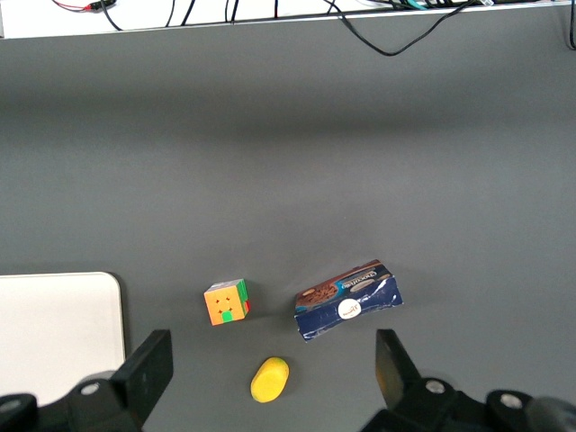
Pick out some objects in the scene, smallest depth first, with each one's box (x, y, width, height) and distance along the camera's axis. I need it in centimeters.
1. blue cookie box: [295, 261, 108, 80]; 51.2 cm
2. colorful puzzle cube: [204, 279, 45, 47]; 55.9 cm

